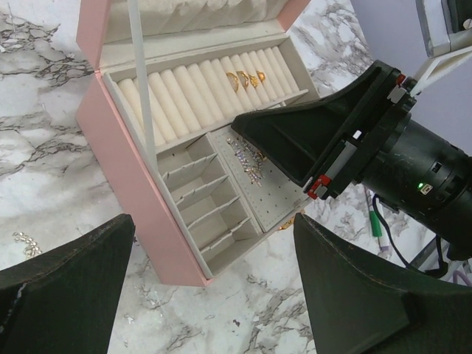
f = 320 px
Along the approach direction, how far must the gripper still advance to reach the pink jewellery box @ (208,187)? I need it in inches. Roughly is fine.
3 in forward.
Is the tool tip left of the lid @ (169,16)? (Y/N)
N
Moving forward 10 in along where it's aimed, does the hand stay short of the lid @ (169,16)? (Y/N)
N
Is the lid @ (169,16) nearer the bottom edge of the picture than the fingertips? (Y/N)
N.
